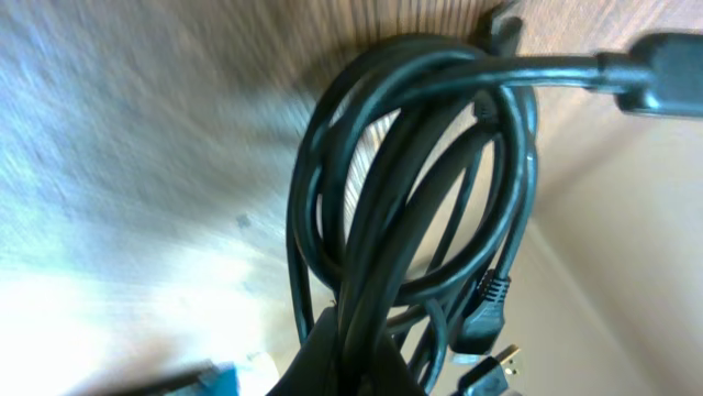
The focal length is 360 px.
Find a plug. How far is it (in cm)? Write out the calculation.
Pixel: (667, 51)
Edge pixels: (659, 33), (659, 114)
Apparent size = 114 − 33 = 81 px
Real size ≈ 1.7 cm
Distance = focal length × real size / apparent size = 360 × 1.7 / 81 = 7.6 cm
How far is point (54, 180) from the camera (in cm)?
8.9
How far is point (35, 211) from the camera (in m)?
0.10
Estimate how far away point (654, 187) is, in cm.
53.1
